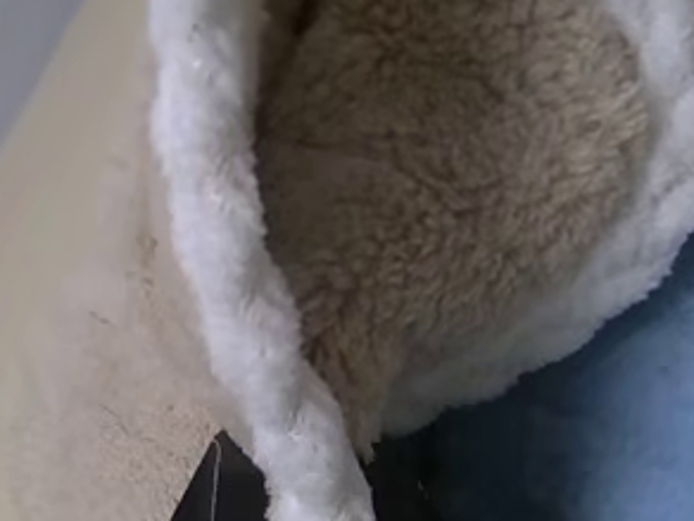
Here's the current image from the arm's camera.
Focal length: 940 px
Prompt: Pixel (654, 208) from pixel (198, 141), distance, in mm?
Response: 58 millimetres.

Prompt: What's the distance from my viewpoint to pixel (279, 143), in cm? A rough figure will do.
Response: 11 centimetres.

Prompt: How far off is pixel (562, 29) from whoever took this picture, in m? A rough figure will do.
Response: 0.12 metres.

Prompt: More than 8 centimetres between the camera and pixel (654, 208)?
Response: Yep.

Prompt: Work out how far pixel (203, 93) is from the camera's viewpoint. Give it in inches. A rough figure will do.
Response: 4 inches.

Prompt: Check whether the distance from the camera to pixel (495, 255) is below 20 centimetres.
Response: Yep.

